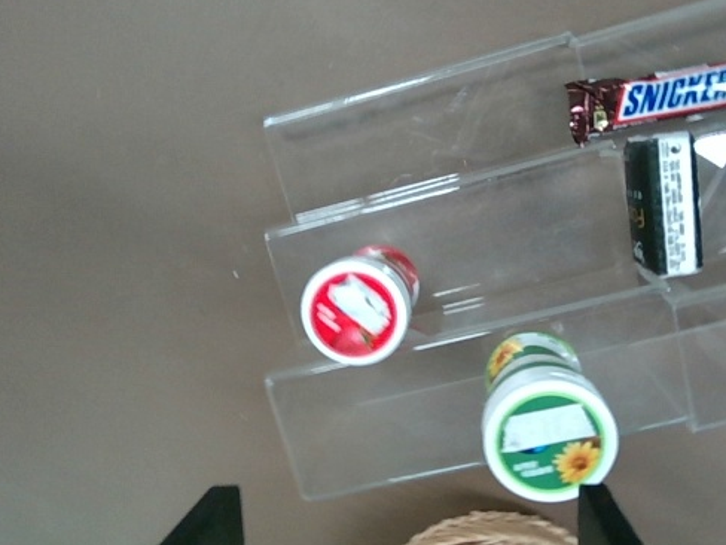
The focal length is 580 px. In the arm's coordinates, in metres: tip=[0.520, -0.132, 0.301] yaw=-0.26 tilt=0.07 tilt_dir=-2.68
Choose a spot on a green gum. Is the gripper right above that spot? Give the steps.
Green gum: pixel (548, 426)
Going straight down, the gripper lands at: (458, 292)
Offset right in the image ≈ 0.046 m
Offset up in the image ≈ -0.016 m
Image right, in the arm's axes = (cos(yaw), sin(yaw)) = (cos(-0.26), sin(-0.26)) = (0.966, -0.257)
Image up, in the arm's axes = (-sin(yaw), cos(yaw)) = (0.257, 0.966)
Move = offset right × image right + offset up × image up = 0.046 × (0.966, -0.257) + (-0.016) × (0.257, 0.966) = (0.040, -0.027) m
Target = tip + move = (0.520, -0.132) + (0.040, -0.027) = (0.560, -0.159) m
Length of the move = √(0.040² + (-0.027)²) = 0.048 m
Lined up (within 0.02 m)? 0.048 ≥ 0.02, so no
